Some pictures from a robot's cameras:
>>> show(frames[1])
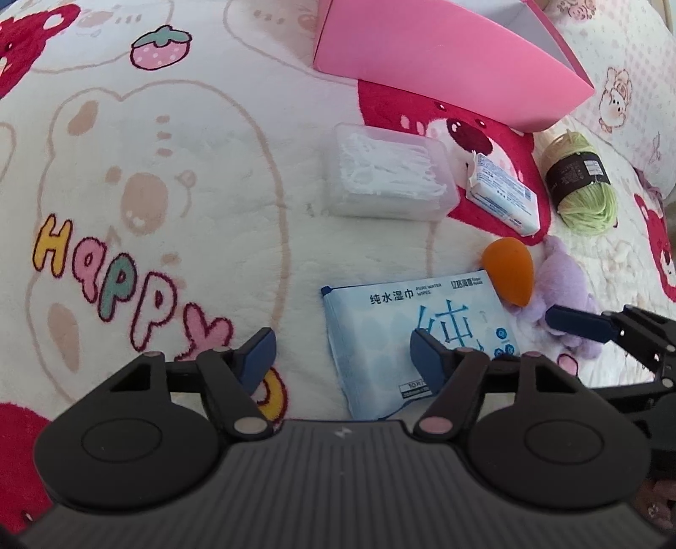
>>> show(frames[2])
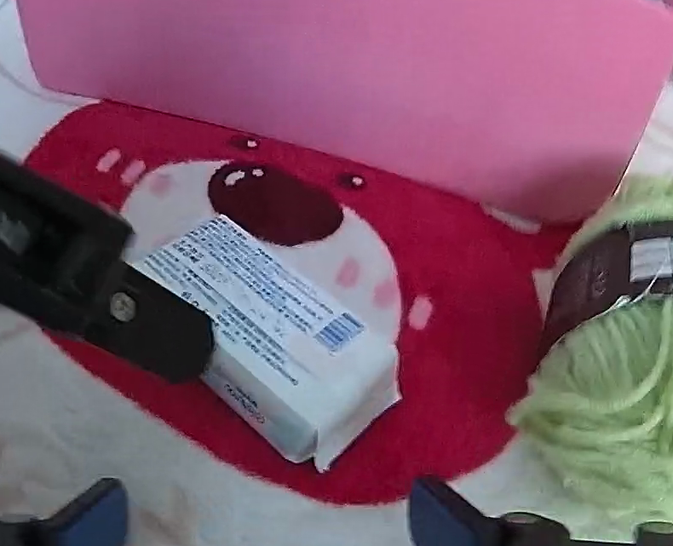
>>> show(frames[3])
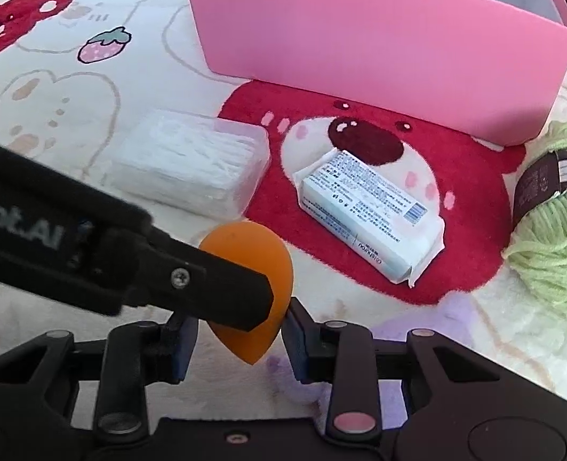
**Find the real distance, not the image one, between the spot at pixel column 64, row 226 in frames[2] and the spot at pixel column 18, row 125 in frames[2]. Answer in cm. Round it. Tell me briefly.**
Best guess: 21 cm.

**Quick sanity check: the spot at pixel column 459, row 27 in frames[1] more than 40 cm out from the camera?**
no

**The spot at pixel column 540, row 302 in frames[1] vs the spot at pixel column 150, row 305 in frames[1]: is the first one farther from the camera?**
yes

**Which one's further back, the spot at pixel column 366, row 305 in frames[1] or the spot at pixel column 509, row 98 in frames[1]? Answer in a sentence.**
The spot at pixel column 509, row 98 in frames[1] sits farther back.

